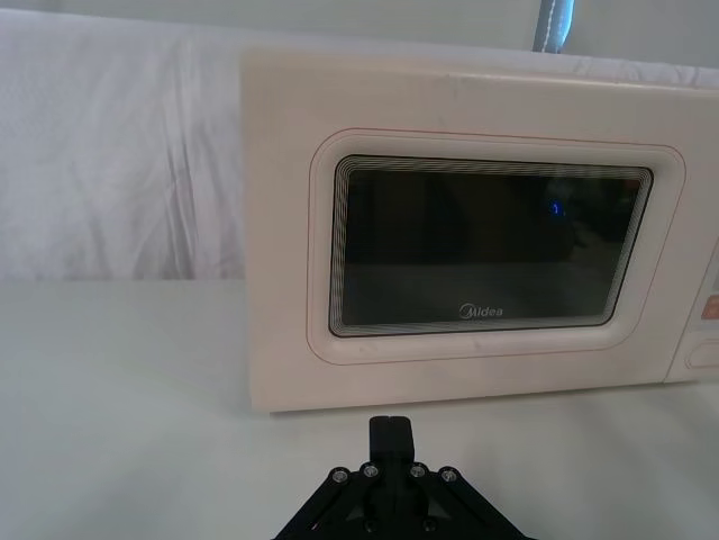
Give a pixel on the door, and its distance along the optical axis in cm. Answer in JSON.
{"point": [493, 246], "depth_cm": 31.5}
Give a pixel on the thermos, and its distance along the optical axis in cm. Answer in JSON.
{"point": null, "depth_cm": null}
